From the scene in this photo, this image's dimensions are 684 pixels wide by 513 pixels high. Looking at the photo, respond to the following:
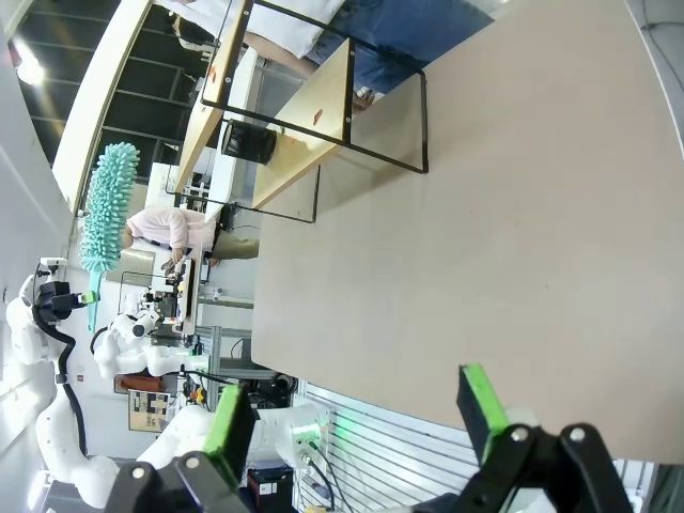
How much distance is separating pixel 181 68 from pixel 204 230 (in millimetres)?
4522

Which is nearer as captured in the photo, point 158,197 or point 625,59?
point 625,59

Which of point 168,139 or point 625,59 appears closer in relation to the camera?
point 625,59

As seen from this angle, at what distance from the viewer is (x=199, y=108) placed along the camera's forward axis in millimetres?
582

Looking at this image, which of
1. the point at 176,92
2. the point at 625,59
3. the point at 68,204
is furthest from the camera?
the point at 176,92

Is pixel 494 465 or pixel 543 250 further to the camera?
pixel 543 250

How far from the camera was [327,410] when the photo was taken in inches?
40.38

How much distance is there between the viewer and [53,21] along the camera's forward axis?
159.66 inches

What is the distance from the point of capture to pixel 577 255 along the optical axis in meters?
0.363

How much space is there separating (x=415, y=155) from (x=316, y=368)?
0.496 meters

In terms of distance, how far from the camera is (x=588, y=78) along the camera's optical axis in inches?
13.90

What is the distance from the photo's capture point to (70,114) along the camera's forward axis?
4491 millimetres

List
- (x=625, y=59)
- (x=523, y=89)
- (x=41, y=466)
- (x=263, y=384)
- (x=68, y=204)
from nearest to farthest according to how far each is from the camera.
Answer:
(x=625, y=59)
(x=523, y=89)
(x=263, y=384)
(x=41, y=466)
(x=68, y=204)

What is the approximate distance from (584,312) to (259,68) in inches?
85.16

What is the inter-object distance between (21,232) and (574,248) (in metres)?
4.300

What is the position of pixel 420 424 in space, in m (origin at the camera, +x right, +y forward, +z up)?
(0.158, 0.723, -0.325)

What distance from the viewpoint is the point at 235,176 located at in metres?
1.989

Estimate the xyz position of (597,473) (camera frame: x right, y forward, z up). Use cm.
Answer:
(6.3, 7.0, -5.2)

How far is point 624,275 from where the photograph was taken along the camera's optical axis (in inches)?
12.26

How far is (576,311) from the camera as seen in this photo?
356 mm

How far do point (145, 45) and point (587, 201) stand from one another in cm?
686.0

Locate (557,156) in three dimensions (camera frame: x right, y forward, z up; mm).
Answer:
(254, 394, 127)

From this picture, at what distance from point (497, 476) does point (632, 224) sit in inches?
13.97
